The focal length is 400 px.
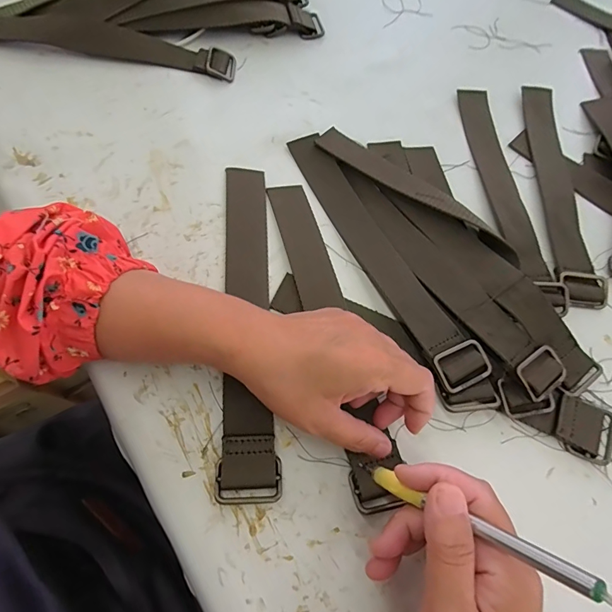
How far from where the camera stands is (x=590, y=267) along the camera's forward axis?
360 millimetres

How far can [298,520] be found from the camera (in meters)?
0.263

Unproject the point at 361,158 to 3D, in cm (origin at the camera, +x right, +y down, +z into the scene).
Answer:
(5.4, -14.6, 39.4)

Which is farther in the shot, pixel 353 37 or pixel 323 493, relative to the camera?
pixel 353 37

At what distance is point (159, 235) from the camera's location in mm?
336

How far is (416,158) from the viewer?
15.95 inches

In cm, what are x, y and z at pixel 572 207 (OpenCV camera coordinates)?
(26.0, -9.6, 39.0)

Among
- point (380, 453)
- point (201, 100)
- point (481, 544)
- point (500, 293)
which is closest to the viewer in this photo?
point (481, 544)

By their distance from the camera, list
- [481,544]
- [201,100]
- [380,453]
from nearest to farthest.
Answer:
[481,544] → [380,453] → [201,100]

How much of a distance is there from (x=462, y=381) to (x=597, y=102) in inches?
15.52

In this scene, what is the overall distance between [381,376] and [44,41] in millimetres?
464

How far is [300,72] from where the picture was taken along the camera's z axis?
17.53 inches

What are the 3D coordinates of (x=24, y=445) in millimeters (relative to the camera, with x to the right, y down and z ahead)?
(-279, 138, 398)

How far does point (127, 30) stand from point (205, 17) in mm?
85

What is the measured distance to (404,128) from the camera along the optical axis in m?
0.421

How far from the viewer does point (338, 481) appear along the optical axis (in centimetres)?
27.6

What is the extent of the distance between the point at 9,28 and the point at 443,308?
19.69 inches

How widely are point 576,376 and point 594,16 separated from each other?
1.699 ft

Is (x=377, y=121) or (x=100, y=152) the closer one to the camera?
(x=100, y=152)

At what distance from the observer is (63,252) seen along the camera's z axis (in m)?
0.242

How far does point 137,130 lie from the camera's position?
36.9 cm

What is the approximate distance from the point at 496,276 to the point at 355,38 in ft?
1.131

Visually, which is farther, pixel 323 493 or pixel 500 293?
pixel 500 293
